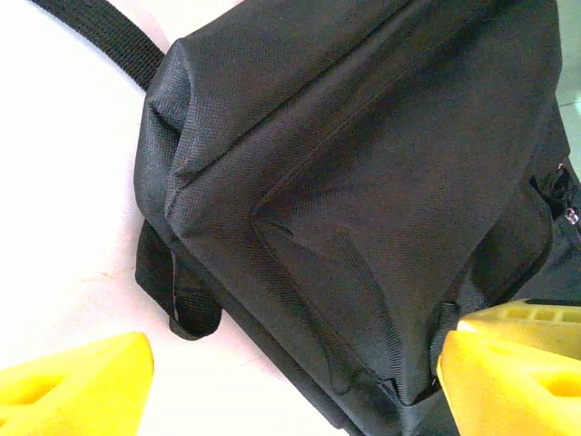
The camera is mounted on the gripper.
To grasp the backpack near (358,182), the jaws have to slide right.
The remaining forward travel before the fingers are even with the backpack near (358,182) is 0.09 m.
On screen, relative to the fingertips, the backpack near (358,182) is higher.
